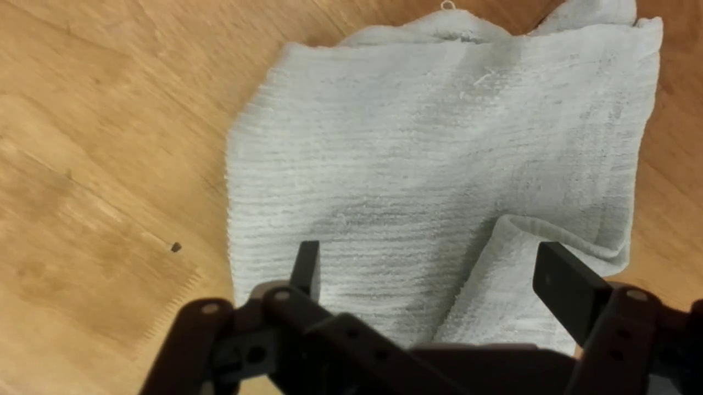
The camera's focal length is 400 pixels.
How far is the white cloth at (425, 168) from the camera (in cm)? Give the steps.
Real span ≈ 20.3 cm
Edges: (227, 160), (633, 177)
Span in the image = √((633 - 227)² + (177 - 160)²) = 406 px
Distance from the camera = focal length · real span / span in the image = 400 · 20.3 / 406 = 20.0 cm
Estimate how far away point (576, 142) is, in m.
0.199
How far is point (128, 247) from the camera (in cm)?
21.6
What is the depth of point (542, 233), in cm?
20.2
